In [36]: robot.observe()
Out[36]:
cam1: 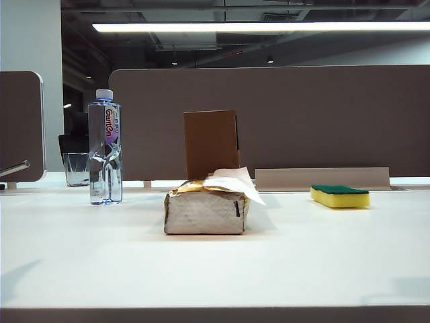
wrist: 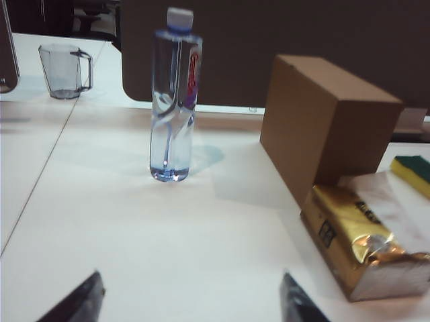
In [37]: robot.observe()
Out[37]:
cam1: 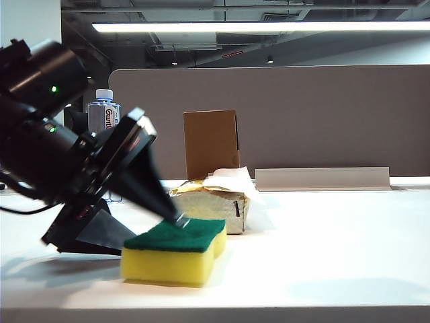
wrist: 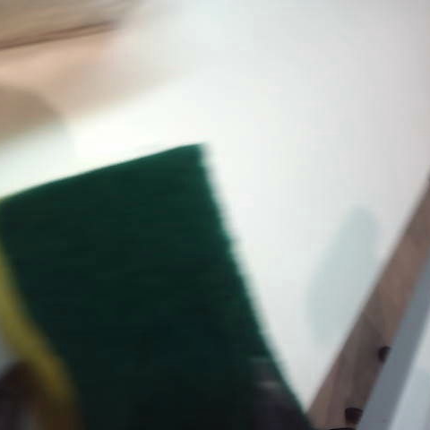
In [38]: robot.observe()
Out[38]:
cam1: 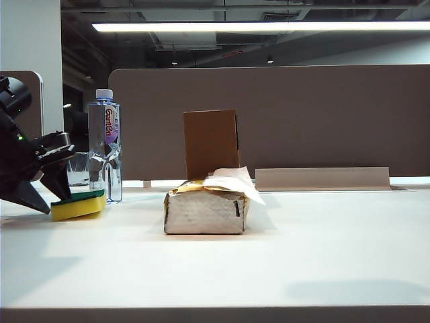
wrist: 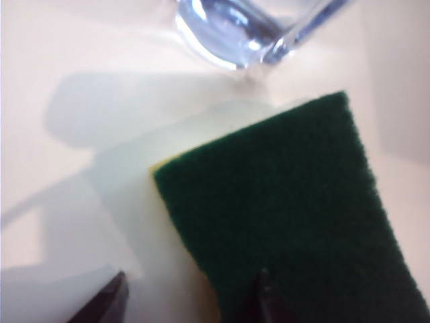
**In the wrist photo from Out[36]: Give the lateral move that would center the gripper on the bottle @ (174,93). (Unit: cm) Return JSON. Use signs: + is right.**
{"right_cm": -5}

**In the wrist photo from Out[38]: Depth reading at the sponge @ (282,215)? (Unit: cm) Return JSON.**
{"result_cm": 11}

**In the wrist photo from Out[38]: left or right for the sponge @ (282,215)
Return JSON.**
{"result": "right"}

